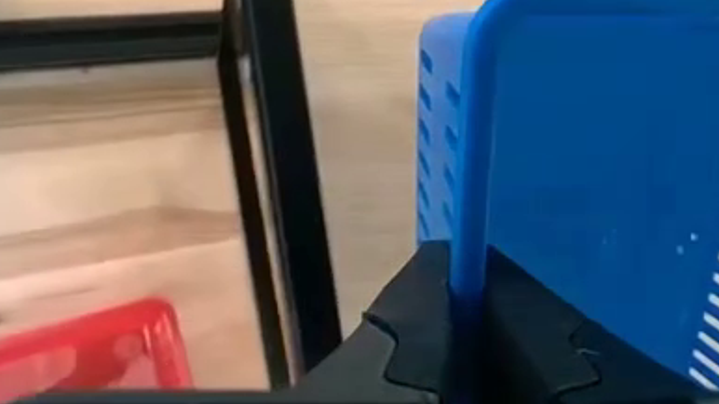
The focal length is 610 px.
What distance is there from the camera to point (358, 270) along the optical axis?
191mm

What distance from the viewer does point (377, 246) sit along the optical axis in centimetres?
19.3

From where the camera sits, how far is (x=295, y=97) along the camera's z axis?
0.158 metres

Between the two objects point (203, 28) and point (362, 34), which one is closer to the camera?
point (362, 34)

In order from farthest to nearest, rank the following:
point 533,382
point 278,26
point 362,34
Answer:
1. point 362,34
2. point 278,26
3. point 533,382

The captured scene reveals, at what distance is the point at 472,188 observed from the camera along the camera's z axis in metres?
0.079

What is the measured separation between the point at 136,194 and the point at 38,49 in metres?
0.080

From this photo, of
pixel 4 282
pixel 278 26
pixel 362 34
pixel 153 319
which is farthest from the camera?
pixel 4 282

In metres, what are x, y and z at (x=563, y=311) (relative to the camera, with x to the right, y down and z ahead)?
(0.026, 0.014, 0.075)

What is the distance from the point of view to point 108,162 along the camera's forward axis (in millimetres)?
307

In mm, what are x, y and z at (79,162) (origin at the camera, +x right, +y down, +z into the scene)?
(-134, -19, 303)

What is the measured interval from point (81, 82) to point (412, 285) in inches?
10.60

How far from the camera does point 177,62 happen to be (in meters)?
0.316

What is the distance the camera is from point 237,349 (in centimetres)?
32.3

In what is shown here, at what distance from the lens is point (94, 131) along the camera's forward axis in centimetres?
30.5

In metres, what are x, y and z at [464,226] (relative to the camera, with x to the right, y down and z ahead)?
(0.015, 0.003, 0.083)

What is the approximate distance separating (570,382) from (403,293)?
28 mm

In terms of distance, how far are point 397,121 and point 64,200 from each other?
187 millimetres

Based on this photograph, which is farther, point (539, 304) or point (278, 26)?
point (278, 26)

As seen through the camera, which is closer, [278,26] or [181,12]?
[278,26]

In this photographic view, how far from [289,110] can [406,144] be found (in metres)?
0.051

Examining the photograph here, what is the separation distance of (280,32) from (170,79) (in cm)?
17.7

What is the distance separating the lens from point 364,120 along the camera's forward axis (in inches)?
7.54
